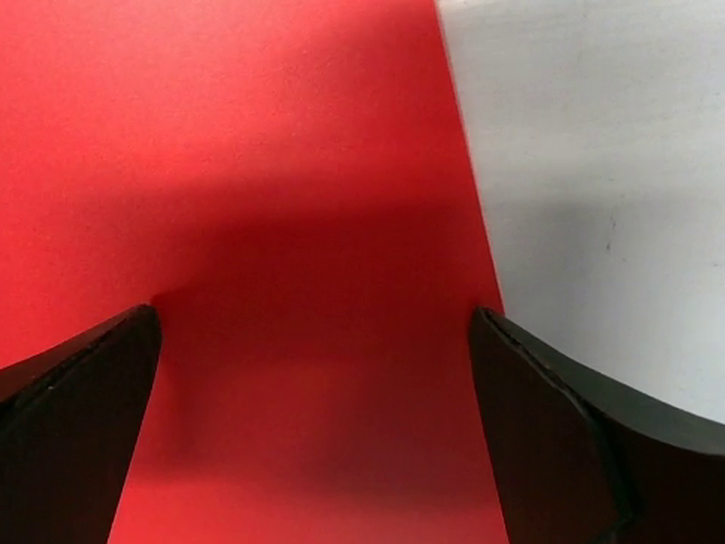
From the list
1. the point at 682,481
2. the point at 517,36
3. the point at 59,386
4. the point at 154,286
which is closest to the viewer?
the point at 682,481

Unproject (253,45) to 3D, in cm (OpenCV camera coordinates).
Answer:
(-2.4, -4.9, 12.4)

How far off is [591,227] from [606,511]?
79mm

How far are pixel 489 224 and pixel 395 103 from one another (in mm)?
37

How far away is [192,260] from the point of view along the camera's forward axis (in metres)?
0.143

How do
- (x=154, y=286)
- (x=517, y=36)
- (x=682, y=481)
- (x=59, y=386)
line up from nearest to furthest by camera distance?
1. (x=682, y=481)
2. (x=59, y=386)
3. (x=517, y=36)
4. (x=154, y=286)

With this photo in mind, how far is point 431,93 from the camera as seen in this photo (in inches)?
5.07

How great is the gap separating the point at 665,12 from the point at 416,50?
5.2 cm

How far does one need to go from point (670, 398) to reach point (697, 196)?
0.055 metres

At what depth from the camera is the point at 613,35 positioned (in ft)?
0.408

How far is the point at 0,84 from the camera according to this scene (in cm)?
12.8

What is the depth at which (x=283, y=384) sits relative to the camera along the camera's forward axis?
0.155m

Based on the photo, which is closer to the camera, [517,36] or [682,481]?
[682,481]

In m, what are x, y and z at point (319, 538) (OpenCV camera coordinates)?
(-0.013, 0.079, 0.175)

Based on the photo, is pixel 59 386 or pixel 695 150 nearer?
pixel 59 386

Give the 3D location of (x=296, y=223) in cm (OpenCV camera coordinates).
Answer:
(-1.6, -1.2, 13.9)

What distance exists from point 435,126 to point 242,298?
0.205 feet

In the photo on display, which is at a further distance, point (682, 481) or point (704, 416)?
point (704, 416)

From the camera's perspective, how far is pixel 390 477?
0.166 m

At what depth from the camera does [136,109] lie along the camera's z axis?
0.129 meters

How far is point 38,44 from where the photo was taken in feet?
0.409

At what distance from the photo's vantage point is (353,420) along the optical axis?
0.159 metres

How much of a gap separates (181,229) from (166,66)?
1.48 inches
